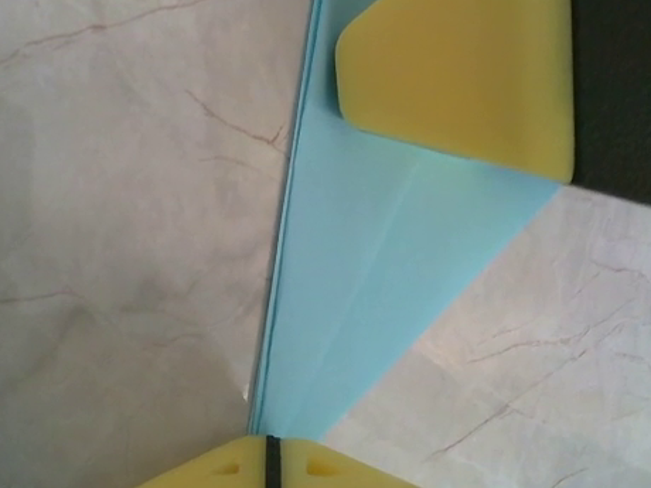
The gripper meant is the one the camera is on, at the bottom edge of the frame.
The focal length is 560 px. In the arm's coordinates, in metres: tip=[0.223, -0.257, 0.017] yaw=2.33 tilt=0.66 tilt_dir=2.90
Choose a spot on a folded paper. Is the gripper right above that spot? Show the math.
Folded paper: pixel (377, 272)
Where the gripper would land: (262, 462)
Error right in the picture ~ 0.025 m
Error up in the picture ~ 0.031 m
Picture right, in the arm's axes = (cos(yaw), sin(yaw)) = (cos(2.33), sin(2.33)) = (-0.688, 0.725)
Picture up, in the arm's axes = (-sin(yaw), cos(yaw)) = (-0.725, -0.688)
Move = error right * picture right + error up * picture up = 0.025 * (-0.688, 0.725) + 0.031 * (-0.725, -0.688) = (-0.040, -0.003) m
Target = tip + move = (0.223, -0.257) + (-0.040, -0.003) = (0.183, -0.260) m
Distance to move = sqrt((-0.040)**2 + (-0.003)**2) = 0.040 m
Lined up (within 0.02 m)? 0.040 >= 0.02, so no
